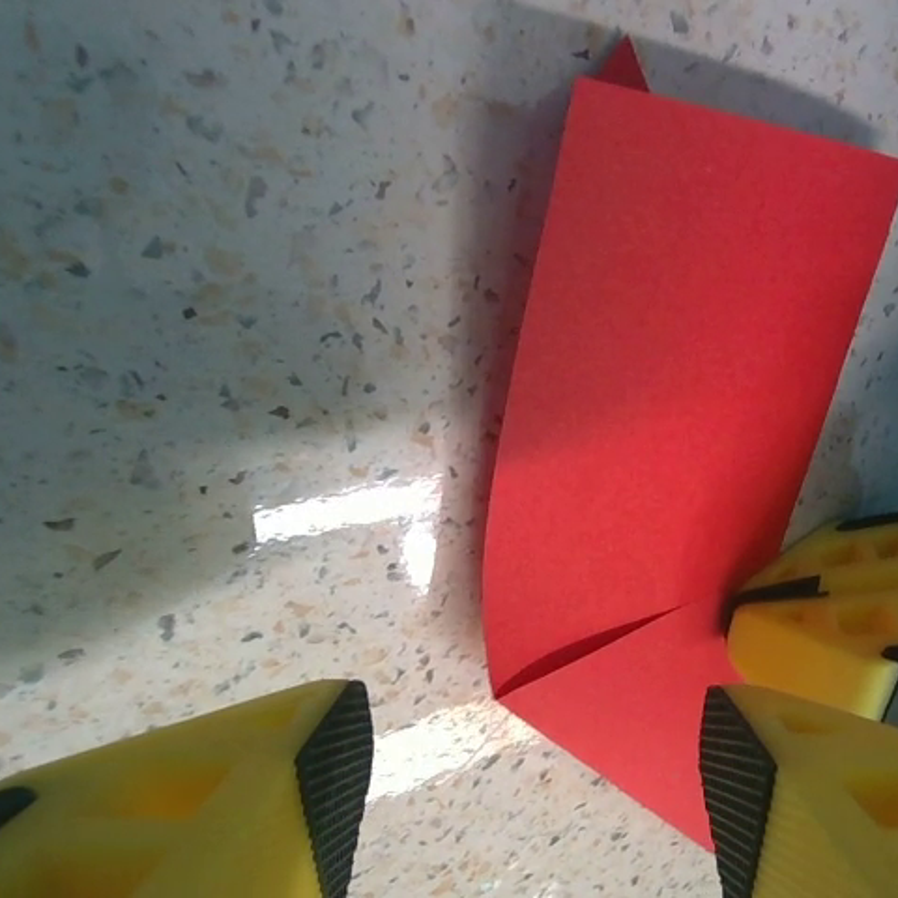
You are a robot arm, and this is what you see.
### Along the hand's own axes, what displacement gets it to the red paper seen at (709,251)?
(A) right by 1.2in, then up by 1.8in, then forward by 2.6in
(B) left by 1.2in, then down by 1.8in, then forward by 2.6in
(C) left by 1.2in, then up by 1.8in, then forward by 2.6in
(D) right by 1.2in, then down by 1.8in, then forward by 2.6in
(A) right by 1.2in, then up by 1.8in, then forward by 2.6in

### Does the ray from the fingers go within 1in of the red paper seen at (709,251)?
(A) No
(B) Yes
(A) No

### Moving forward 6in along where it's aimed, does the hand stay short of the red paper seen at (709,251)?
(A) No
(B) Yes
(A) No

